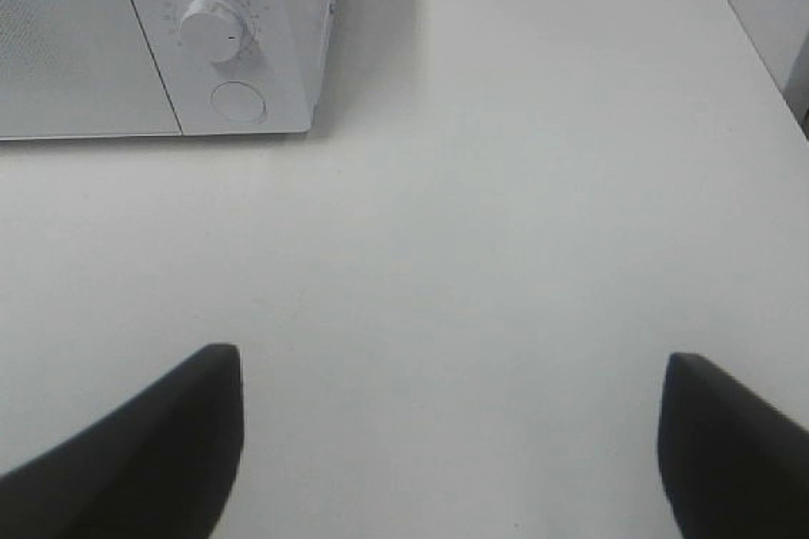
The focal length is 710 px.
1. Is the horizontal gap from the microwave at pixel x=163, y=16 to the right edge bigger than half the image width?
Yes.
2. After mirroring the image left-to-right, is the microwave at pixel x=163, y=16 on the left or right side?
Right.
